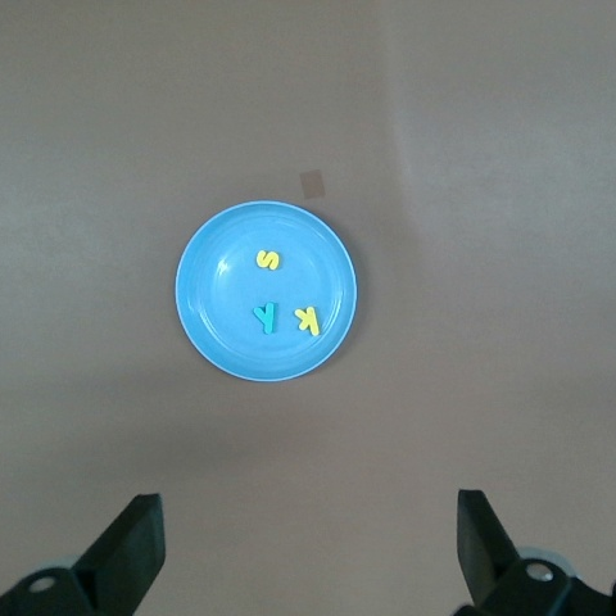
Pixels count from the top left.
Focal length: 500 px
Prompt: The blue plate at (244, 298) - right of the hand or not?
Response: no

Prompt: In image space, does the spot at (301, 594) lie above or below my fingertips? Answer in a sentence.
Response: In the photo, the spot at (301, 594) is below the fingertips.

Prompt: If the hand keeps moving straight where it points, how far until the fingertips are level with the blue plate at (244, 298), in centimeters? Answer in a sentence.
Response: The blue plate at (244, 298) lies ahead of the gripper tips, along the gripper axis, by 40.5 cm.

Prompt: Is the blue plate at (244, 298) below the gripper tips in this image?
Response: No.

